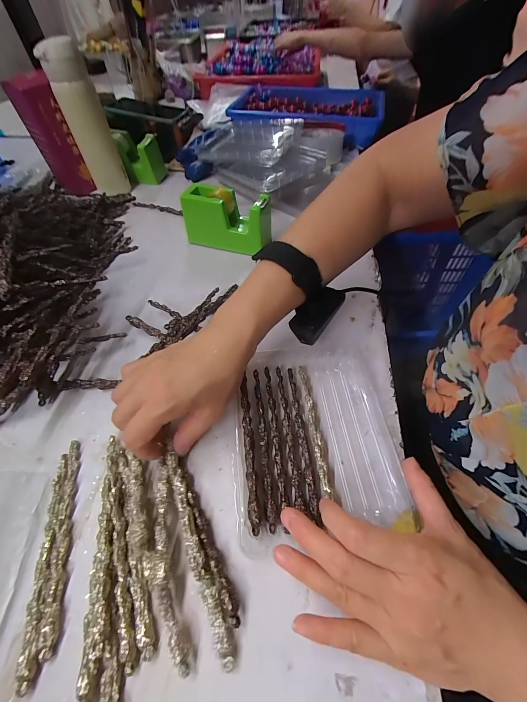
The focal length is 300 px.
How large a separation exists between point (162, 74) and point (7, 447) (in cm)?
89.7

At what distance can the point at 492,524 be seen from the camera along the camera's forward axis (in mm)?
275

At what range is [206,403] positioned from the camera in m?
0.250

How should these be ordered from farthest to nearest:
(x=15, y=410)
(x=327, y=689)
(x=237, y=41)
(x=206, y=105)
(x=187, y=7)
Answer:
(x=187, y=7) → (x=237, y=41) → (x=206, y=105) → (x=15, y=410) → (x=327, y=689)

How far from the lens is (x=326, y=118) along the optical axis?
0.651m

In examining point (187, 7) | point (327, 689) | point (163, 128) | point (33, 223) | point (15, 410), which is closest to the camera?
point (327, 689)

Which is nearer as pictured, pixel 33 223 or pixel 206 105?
pixel 33 223

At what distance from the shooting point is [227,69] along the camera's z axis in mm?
804

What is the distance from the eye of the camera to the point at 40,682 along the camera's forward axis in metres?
0.197

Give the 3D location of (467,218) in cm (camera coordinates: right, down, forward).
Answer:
(18.1, -11.7, 26.2)

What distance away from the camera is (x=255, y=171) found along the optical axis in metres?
0.557

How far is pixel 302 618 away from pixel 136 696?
119 mm

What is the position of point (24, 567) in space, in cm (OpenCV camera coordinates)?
(-18.8, 17.1, 23.3)

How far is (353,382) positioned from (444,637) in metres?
0.204

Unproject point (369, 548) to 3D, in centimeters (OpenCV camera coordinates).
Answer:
(6.8, 12.7, 19.0)

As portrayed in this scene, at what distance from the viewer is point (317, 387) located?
0.324 metres

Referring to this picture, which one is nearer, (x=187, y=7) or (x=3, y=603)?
(x=3, y=603)

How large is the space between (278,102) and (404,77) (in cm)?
71.4

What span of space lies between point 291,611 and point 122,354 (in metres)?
0.302

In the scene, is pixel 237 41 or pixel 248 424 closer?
pixel 248 424

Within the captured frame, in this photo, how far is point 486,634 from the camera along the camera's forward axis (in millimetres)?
177

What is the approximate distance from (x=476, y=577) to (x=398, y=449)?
106mm

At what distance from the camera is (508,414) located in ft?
0.668
